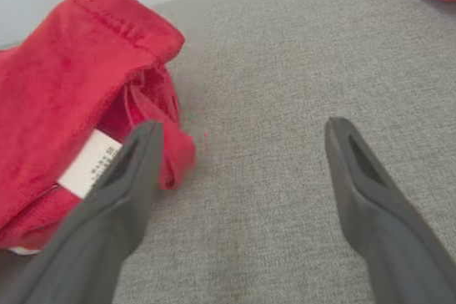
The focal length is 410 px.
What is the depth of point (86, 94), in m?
0.17
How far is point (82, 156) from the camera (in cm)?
16.7
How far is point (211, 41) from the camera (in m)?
0.30
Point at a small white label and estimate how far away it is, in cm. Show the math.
Location: (77, 179)
Edges: (69, 191), (109, 137)
Span in the image = √((109 - 69)² + (191 - 137)²) = 67 px
Real span ≈ 2.6 cm
Distance from the camera = focal length × real span / span in the image = 410 × 2.6 / 67 = 15.9 cm
